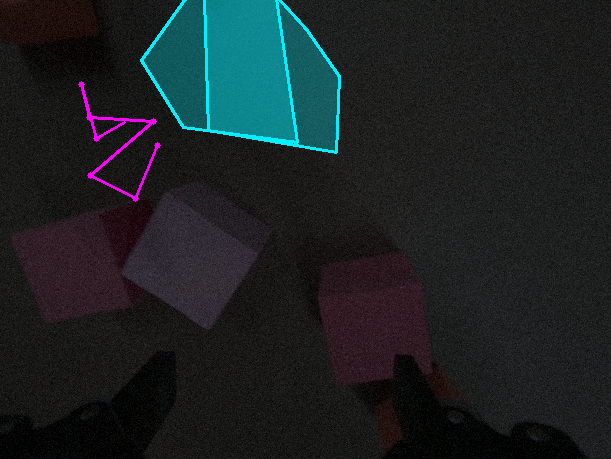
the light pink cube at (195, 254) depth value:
21.4 cm
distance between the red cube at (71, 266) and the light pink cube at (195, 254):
7.7 cm
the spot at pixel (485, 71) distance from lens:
23.6 cm
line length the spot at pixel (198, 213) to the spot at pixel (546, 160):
22.8 cm
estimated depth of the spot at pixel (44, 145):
26.5 cm
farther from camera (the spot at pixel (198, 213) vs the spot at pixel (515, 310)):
The spot at pixel (515, 310)
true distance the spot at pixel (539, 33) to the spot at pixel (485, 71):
3.7 cm
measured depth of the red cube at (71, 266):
22.0 cm
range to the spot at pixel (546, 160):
24.7 cm
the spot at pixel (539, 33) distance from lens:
23.0 cm
